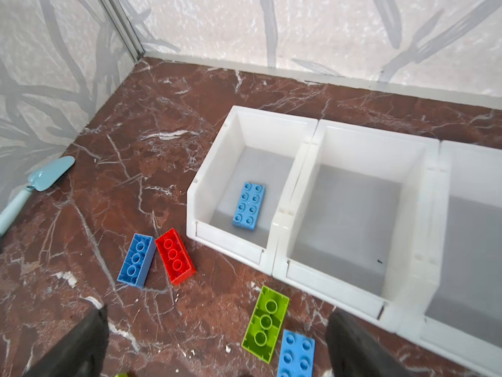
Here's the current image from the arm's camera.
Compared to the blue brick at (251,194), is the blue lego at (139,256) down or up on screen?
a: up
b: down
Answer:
b: down
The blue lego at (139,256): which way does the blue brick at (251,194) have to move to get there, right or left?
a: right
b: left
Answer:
b: left
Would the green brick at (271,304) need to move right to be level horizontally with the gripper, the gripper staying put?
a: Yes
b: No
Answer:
b: No
